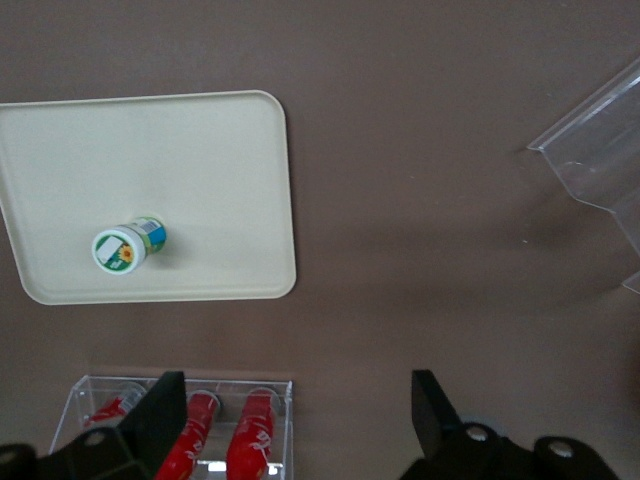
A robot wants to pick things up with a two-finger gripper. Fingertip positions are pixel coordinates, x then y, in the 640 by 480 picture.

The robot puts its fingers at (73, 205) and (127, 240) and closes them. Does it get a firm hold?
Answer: No

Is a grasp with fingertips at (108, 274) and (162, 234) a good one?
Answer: Yes

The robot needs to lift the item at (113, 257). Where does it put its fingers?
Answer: [[109, 218], [145, 272]]

